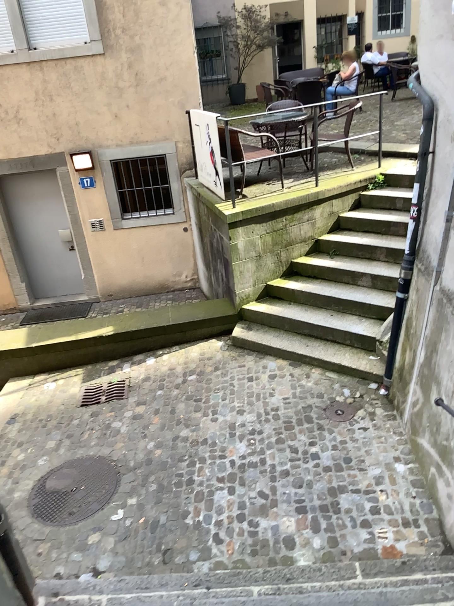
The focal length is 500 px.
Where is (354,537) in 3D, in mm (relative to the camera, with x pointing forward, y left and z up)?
(3256, -834, -1560)

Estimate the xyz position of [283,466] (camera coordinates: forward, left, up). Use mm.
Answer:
(3918, -451, -1324)

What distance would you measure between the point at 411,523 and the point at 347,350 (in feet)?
6.39

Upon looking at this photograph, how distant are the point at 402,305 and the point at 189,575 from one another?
8.56ft

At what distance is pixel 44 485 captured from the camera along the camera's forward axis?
4.11m

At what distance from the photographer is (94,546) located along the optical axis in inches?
137

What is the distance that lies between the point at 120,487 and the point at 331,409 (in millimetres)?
1897

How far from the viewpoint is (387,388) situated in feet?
14.7

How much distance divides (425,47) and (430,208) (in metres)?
1.17

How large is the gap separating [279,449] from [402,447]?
96cm

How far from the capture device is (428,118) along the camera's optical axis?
366 cm

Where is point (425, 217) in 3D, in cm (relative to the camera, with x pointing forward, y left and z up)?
(380, -151, 59)

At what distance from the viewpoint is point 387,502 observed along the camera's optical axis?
3467 millimetres

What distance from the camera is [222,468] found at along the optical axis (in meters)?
3.99

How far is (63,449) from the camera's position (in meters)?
4.47

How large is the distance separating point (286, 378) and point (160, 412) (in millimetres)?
1267

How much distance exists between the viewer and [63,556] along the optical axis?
3.44 m

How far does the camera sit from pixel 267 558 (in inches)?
126
